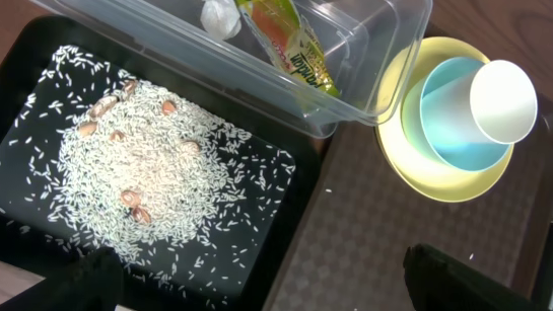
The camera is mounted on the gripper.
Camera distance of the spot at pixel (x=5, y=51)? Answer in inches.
About 10.6 inches

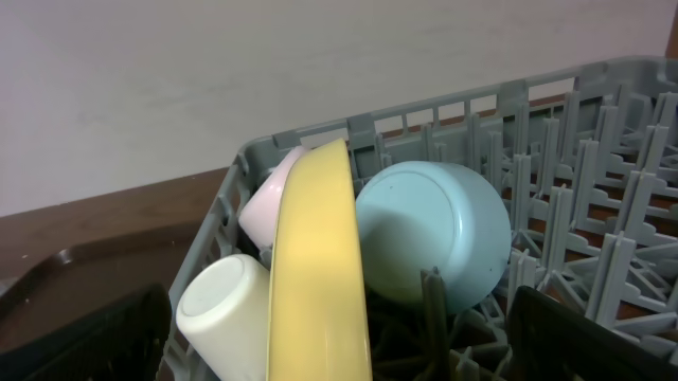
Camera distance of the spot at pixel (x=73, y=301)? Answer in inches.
About 15.3 inches

